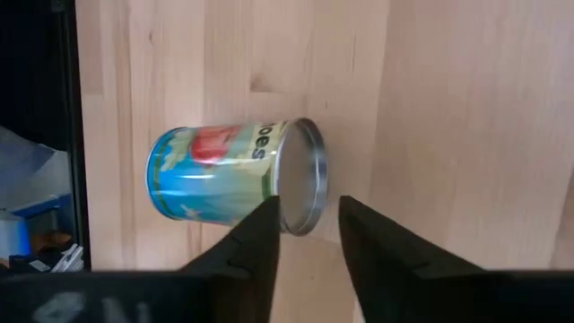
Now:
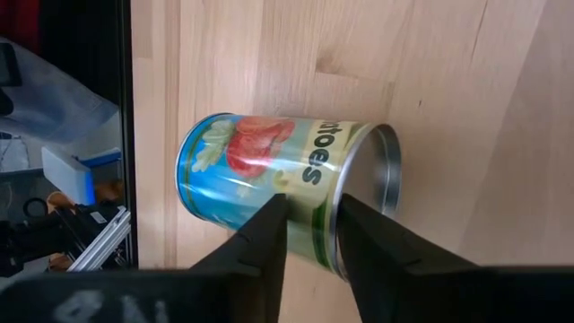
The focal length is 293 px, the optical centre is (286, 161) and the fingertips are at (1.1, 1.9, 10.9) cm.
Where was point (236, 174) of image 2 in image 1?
[200, 166]
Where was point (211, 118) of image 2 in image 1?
[171, 132]
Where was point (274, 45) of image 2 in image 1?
[216, 73]
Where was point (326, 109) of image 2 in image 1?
[261, 118]
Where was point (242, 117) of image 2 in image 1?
[199, 128]
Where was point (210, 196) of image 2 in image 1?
[179, 194]
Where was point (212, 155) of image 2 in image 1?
[178, 155]
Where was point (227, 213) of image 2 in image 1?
[196, 203]
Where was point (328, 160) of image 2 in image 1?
[269, 143]
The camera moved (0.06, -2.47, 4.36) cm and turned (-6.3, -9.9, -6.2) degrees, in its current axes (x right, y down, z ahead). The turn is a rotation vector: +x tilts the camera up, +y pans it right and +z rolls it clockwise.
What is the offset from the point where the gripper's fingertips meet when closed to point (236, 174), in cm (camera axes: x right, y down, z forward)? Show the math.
Match in image 1: (200, 166)
Lens distortion: small
With the camera's turn undone = (200, 166) rotated by (6.3, 9.9, 6.2) degrees = (254, 128)
Disparity in y = 128 − 174 = -46 px
Pixels from centre = 128 − 161 = -33 px
Depth = (focal length × move down − pixels from centre × move ahead) ÷ disparity = (293 × (-2.47) − (-33) × 4.36) ÷ (-46) = (-723.71 − (-143.88)) ÷ (-46) = -579.83 ÷ (-46) = 12.6 cm
Right of the camera = (x − centre x) × depth ÷ focal length = (236 − 286) × 12.6 ÷ 293 = -2.2 cm
Down from the camera = (y − centre y) × depth ÷ focal length = (174 − 161) × 12.6 ÷ 293 = 0.6 cm
From the fingertips = (right, down, depth) − fingertips = (-2.2, 0.6, 12.6) − (1.1, 1.9, 10.9) = (-3.3, -1.3, 1.7) cm
Between the fingers? no
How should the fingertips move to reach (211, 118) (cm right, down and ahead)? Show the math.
Match in image 1: (171, 132)
Lens distortion: small
With the camera's turn undone = (171, 132) rotated by (6.3, 9.9, 6.2) degrees = (230, 92)
Disparity in y = 92 − 118 = -26 px
Pixels from centre = 92 − 161 = -69 px
Depth = (focal length × move down − pixels from centre × move ahead) ÷ disparity = (293 × (-2.47) − (-69) × 4.36) ÷ (-26) = (-723.71 − (-300.84)) ÷ (-26) = -422.87 ÷ (-26) = 16.3 cm
Right of the camera = (x − centre x) × depth ÷ focal length = (211 − 286) × 16.3 ÷ 293 = -4.2 cm
Down from the camera = (y − centre y) × depth ÷ focal length = (118 − 161) × 16.3 ÷ 293 = -2.4 cm
From the fingertips = (right, down, depth) − fingertips = (-4.2, -2.4, 16.3) − (1.1, 1.9, 10.9) = (-5.3, -4.3, 5.4) cm
Between the fingers? no
